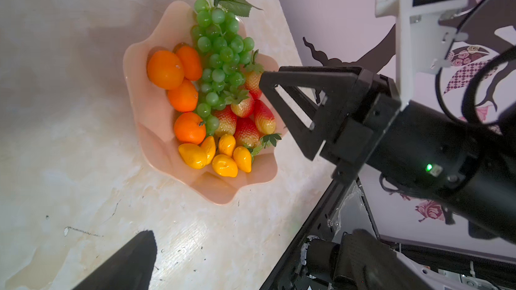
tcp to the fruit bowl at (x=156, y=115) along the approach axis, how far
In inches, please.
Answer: roughly 6.5in
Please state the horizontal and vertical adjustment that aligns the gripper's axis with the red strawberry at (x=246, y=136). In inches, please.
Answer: 0.2in left, 2.6in down
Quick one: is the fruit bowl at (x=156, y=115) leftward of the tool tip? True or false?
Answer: true
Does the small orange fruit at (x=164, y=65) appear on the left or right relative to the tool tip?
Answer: left
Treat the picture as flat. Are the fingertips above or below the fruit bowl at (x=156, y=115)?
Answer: below
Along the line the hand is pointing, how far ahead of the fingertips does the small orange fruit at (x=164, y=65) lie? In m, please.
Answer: roughly 0.175m
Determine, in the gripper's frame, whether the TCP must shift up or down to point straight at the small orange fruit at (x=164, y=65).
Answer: up
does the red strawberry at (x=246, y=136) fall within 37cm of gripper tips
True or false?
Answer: true
